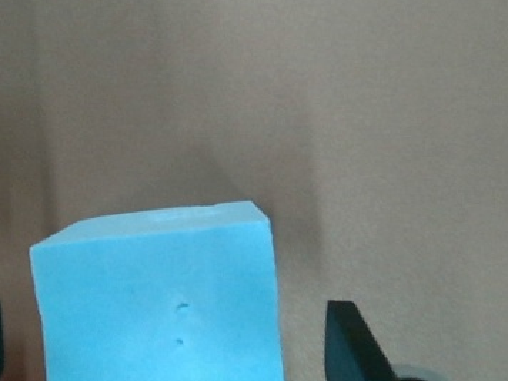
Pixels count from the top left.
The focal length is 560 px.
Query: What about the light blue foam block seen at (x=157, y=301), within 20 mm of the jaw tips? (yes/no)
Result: no
